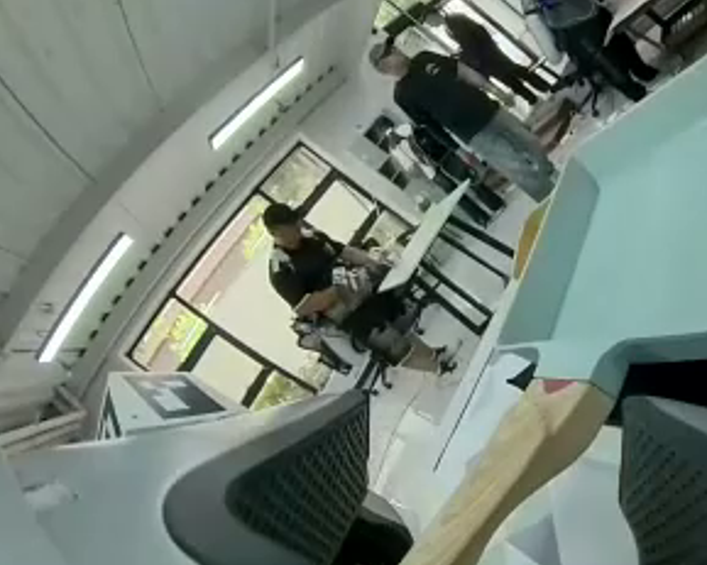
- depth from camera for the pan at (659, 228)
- The pan at (659, 228) lies at roughly 168 mm from the camera.
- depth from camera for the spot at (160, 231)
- The spot at (160, 231) lies at roughly 4360 mm from the camera.
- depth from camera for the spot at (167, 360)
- The spot at (167, 360) lies at roughly 4912 mm from the camera.
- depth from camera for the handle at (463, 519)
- The handle at (463, 519) lies at roughly 125 mm from the camera.
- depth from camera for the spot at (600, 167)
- The spot at (600, 167) lies at roughly 248 mm from the camera.
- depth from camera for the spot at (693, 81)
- The spot at (693, 81) lies at roughly 148 mm from the camera.
